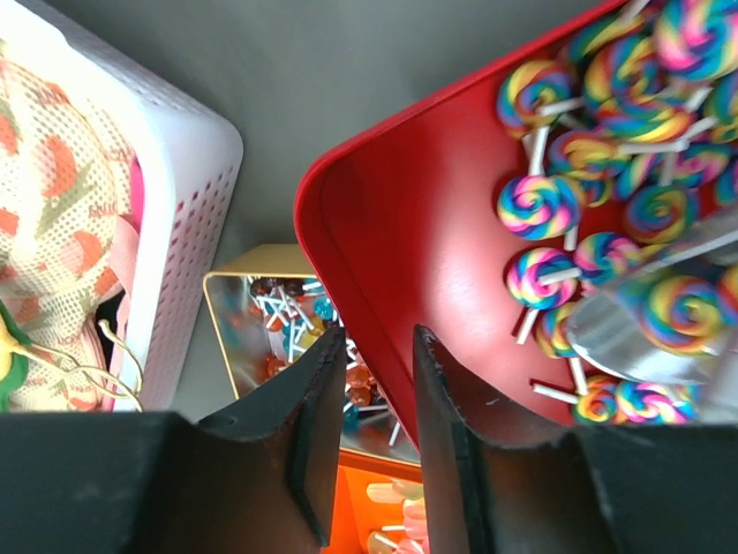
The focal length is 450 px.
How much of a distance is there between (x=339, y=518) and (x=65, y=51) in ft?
1.149

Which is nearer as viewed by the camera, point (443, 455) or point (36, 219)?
point (443, 455)

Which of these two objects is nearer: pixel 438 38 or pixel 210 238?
pixel 438 38

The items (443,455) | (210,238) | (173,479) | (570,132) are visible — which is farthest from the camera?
(210,238)

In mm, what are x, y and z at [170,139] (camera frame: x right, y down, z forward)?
(-89, -60, 194)

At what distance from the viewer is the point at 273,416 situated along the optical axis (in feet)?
0.251

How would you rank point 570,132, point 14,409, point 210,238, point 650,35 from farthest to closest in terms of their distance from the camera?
point 14,409 → point 210,238 → point 570,132 → point 650,35

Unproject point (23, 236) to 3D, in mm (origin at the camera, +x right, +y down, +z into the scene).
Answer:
(-180, -21, 228)

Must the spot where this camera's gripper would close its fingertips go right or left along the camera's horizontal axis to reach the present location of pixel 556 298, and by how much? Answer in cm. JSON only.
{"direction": "right", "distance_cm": 7.9}

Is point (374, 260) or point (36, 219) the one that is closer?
point (374, 260)

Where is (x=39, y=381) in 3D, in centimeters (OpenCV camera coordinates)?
(-22.8, 7.0, 30.2)

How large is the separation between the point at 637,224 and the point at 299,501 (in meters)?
0.171

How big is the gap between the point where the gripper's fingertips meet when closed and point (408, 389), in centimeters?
7.0

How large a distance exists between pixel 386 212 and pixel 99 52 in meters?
0.186

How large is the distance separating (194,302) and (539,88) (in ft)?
0.853

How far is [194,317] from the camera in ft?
1.123

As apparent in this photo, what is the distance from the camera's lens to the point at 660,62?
15.1 cm

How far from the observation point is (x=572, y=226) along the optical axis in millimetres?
185

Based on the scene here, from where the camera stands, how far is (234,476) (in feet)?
0.158

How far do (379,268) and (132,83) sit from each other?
0.506ft

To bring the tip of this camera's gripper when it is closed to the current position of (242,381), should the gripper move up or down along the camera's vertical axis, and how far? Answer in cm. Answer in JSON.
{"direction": "down", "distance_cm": 5.3}

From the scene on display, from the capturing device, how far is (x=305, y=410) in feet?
0.265

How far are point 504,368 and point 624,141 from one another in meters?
0.114

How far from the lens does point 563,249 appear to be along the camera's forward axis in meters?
0.196

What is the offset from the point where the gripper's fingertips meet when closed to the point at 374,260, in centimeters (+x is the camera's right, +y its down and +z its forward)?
(-0.1, -2.7, 4.9)

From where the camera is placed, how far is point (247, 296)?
312 millimetres

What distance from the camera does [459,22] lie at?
0.659 ft
